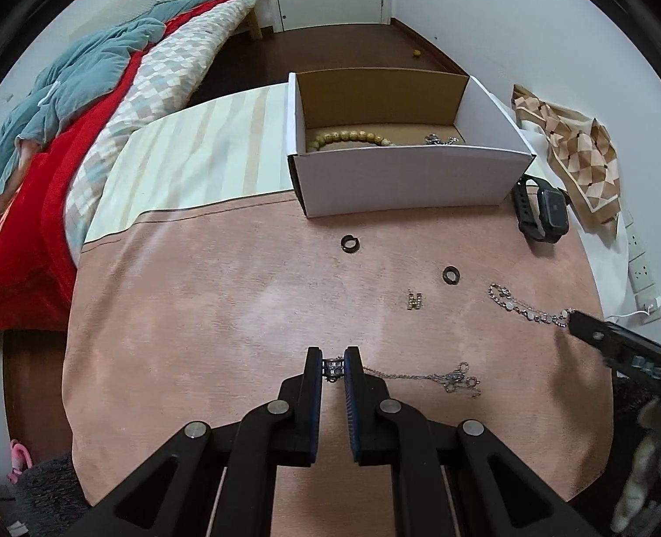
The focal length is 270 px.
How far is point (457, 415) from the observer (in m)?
0.148

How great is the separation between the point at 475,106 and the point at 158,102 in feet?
1.629

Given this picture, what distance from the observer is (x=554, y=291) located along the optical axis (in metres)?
0.177

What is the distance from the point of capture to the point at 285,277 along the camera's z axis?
0.635ft

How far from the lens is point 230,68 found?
1210 mm

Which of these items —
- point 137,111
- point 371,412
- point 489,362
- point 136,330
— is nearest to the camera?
point 371,412

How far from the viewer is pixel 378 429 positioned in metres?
0.065

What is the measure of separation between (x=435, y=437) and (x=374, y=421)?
1.9 cm

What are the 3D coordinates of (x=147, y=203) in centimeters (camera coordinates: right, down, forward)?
(-19.6, -7.3, 23.4)

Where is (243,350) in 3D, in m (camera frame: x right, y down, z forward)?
(-0.061, 0.056, 0.174)

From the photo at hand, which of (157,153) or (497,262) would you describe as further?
(157,153)

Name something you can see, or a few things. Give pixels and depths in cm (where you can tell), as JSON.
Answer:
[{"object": "wooden bead bracelet", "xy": [351, 138]}, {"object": "black smartwatch", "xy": [543, 208], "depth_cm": 16.0}, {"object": "white box", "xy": [412, 180], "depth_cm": 17.6}, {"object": "thin silver necklace", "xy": [434, 377]}, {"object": "pink cloth", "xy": [206, 302], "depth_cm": 18.9}, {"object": "H-shaped charm", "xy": [415, 300], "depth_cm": 18.2}]

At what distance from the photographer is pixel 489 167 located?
163 mm

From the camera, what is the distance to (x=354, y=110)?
0.776 feet

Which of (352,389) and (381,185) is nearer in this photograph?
(352,389)

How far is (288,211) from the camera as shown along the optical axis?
0.216 meters

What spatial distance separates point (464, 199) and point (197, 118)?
33.6 cm

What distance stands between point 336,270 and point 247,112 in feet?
0.763
